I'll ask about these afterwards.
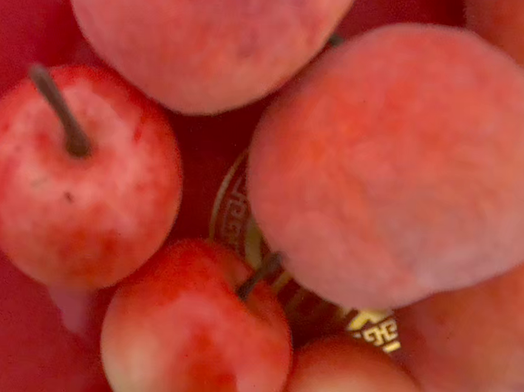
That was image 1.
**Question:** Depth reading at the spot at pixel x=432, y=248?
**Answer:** 0.063 m

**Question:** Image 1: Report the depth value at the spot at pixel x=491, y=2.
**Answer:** 0.076 m

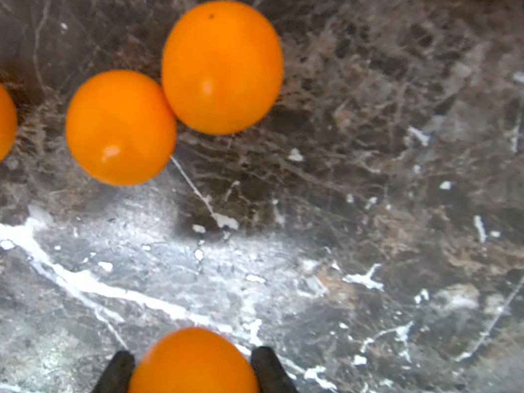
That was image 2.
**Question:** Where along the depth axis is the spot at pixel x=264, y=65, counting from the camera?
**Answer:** 0.084 m

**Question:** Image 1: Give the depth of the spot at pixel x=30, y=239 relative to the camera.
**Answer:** 0.055 m

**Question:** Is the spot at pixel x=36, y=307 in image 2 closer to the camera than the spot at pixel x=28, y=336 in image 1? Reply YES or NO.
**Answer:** NO

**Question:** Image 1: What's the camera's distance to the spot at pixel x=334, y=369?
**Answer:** 0.080 m

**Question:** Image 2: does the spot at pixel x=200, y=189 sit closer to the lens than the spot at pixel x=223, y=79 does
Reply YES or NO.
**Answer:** NO

